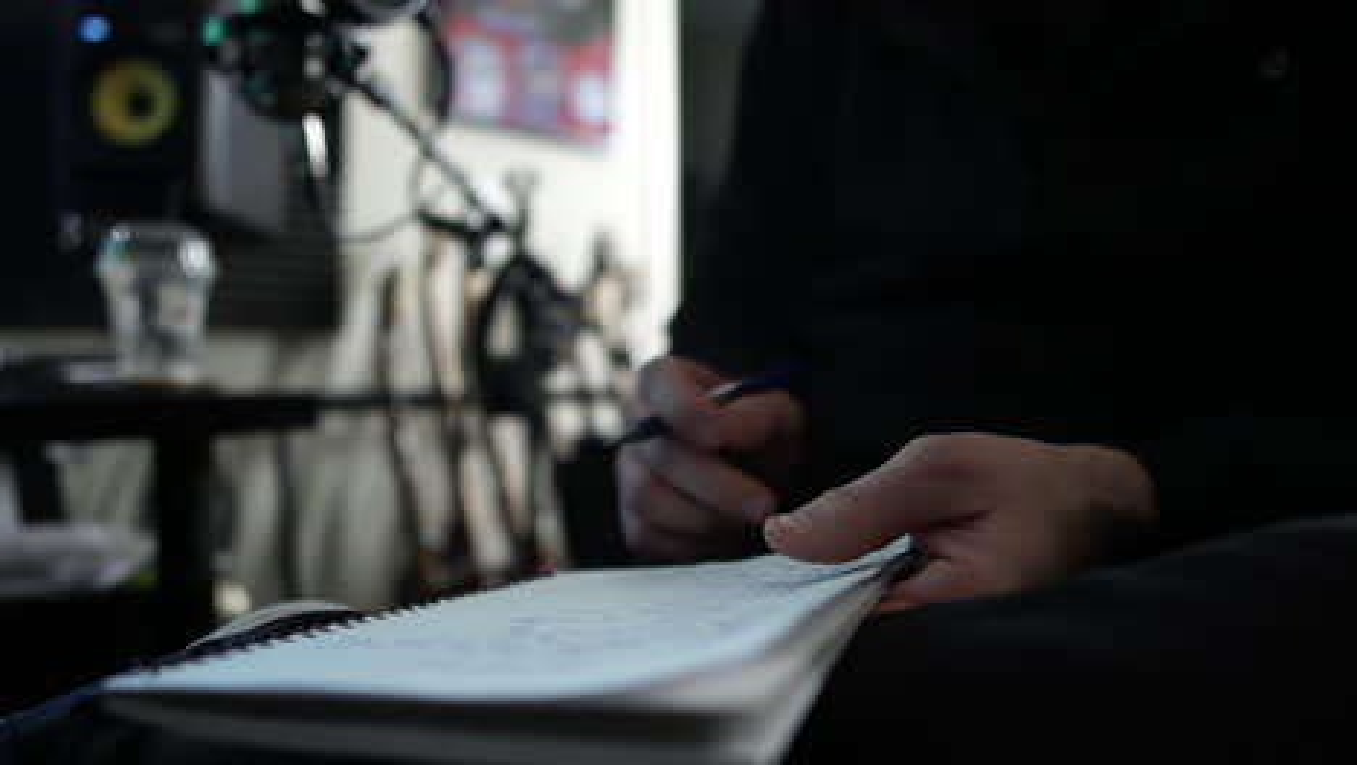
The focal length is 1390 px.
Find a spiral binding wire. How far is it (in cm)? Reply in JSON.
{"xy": [303, 630], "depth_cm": 55.1}
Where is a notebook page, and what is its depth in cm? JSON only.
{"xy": [546, 638], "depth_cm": 46.5}
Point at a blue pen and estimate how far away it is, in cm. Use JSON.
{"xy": [714, 398], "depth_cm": 78.5}
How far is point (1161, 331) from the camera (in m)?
0.839
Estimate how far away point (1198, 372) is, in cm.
83.4
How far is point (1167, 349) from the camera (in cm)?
83.4
